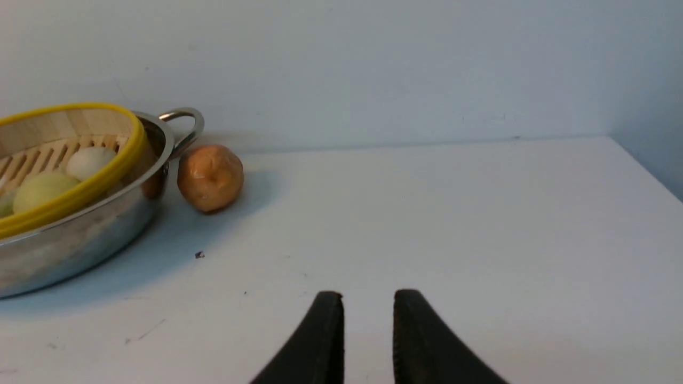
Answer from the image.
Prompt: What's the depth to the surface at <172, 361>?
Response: 30.2 cm.

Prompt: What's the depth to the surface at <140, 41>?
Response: 51.4 cm.

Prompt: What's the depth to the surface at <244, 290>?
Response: 35.7 cm.

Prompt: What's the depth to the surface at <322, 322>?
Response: 9.2 cm.

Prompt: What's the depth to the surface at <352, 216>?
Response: 43.6 cm.

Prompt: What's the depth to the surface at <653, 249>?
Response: 36.2 cm.

